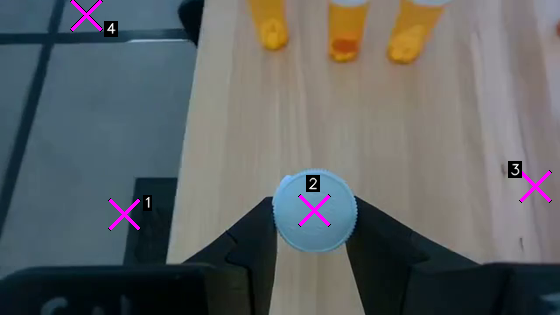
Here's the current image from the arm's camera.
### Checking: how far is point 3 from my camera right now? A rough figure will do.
The depth is 0.29 metres.

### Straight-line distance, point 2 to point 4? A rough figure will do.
Around 1.96 metres, point to point.

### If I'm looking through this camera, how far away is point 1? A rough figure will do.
That's 1.21 metres.

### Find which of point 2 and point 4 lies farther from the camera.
It's point 4.

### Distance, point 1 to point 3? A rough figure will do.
That's roughly 1.33 metres.

